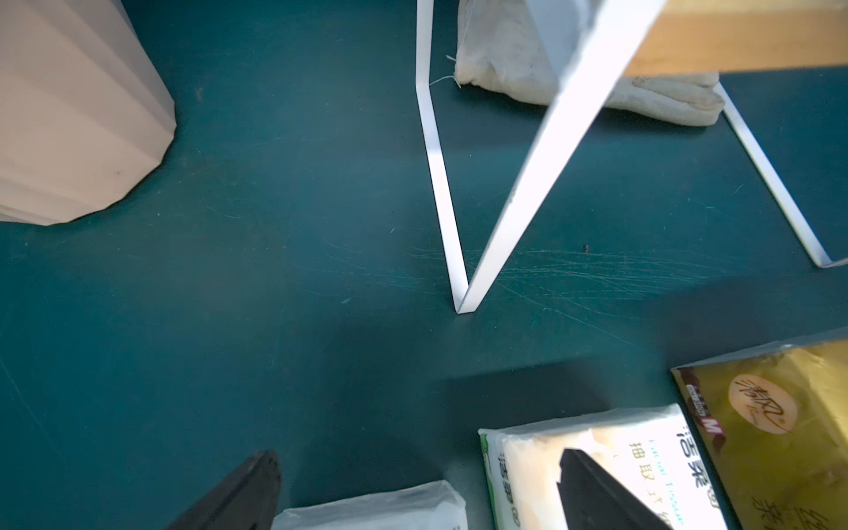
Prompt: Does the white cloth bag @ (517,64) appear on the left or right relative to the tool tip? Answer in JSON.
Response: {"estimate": "right"}

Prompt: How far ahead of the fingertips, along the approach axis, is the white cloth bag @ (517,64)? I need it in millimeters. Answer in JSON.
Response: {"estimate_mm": 229}

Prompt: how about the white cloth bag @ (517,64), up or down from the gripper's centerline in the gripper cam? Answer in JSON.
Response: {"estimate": "up"}

